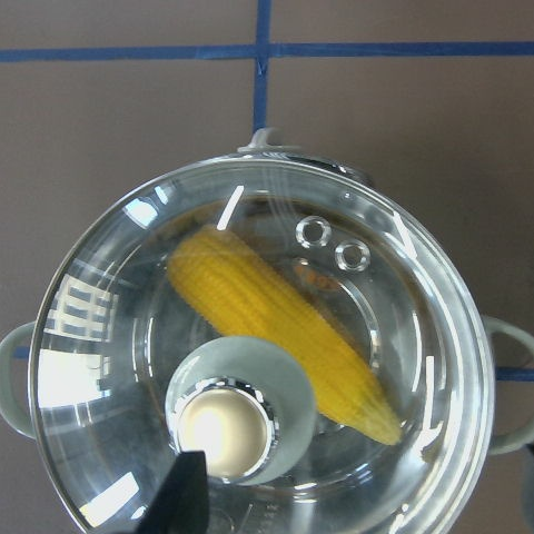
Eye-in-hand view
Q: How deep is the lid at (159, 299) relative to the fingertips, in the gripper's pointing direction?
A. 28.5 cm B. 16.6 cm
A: B
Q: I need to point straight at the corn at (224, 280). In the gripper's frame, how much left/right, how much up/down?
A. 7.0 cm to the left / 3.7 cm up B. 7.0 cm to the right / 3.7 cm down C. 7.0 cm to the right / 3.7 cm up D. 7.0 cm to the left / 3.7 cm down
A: A
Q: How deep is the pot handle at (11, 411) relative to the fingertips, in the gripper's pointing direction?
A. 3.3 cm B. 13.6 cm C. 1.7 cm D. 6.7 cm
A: B
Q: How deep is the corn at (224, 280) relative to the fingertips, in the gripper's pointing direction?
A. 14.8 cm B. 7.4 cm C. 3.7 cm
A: A
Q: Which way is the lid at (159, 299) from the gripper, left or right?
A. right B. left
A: B
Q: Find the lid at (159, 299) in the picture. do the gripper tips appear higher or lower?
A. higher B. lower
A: B
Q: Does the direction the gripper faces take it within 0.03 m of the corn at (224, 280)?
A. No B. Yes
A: A
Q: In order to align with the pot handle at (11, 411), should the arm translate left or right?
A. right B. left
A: B
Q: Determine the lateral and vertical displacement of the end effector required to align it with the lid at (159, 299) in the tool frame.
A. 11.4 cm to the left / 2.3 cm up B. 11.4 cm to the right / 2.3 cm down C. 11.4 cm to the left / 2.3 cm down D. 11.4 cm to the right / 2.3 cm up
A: A
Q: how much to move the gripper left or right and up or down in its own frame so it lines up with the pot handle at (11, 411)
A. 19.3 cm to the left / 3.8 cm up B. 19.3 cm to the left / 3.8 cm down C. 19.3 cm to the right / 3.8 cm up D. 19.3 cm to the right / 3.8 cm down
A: B
